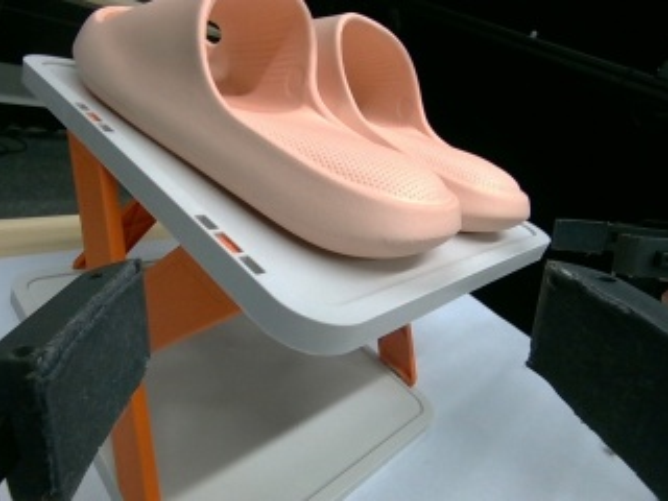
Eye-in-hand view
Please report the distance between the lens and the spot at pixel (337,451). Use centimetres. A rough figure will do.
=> 30
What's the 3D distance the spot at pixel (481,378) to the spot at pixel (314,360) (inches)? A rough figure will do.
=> 7
